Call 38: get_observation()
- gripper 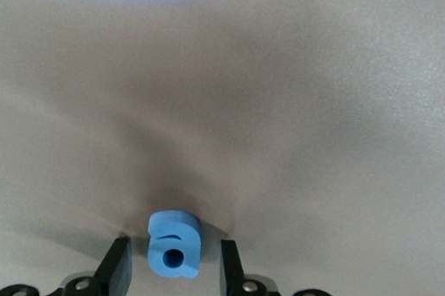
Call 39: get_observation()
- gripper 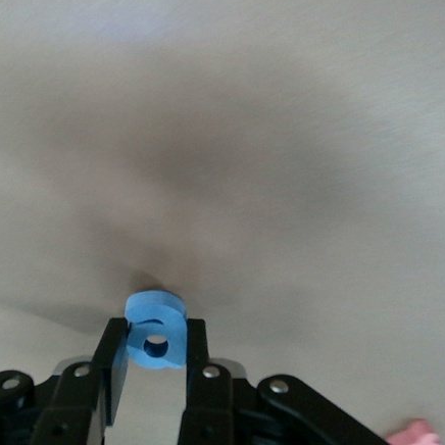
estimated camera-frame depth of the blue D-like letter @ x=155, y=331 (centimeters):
15.0
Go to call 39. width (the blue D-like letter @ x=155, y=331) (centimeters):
2.2
